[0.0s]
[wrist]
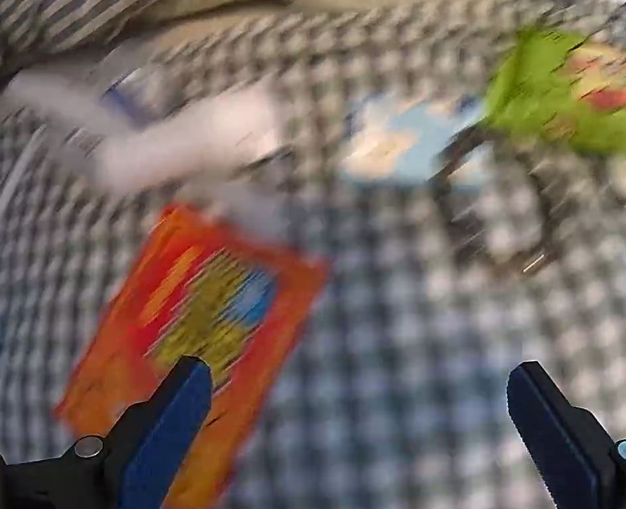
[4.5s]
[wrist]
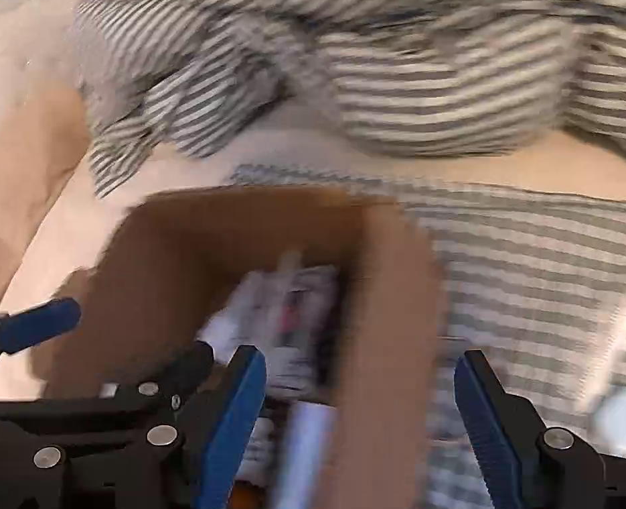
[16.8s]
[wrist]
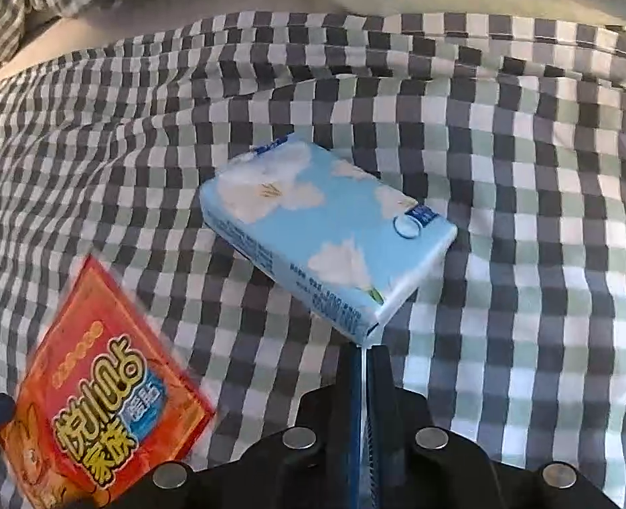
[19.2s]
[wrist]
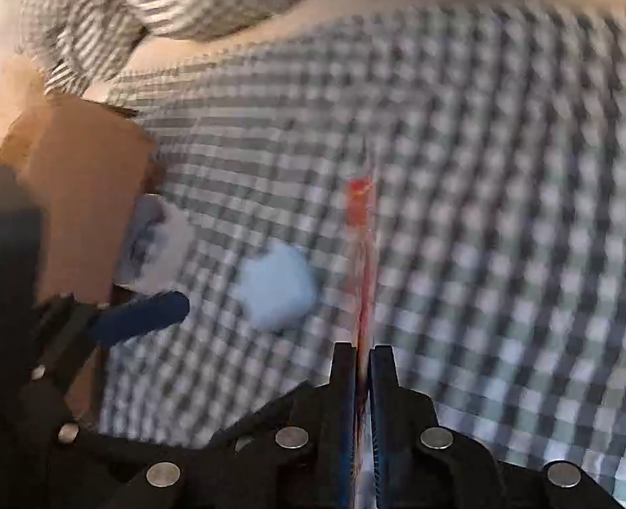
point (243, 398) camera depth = 25 cm
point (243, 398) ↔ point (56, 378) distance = 15 cm
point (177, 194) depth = 36 cm
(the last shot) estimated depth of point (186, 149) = 37 cm
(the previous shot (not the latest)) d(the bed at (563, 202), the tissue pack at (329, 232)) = 9 cm
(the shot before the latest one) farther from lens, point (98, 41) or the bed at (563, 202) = point (98, 41)
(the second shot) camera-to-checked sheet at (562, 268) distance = 31 cm
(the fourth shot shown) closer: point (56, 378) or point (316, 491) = point (316, 491)
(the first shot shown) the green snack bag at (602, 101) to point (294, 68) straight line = 18 cm
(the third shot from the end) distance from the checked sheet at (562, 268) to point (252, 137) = 46 cm
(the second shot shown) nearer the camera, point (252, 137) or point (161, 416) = point (161, 416)
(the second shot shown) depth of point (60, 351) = 28 cm
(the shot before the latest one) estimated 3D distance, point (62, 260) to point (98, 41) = 19 cm
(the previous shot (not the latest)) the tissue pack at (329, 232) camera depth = 13 cm
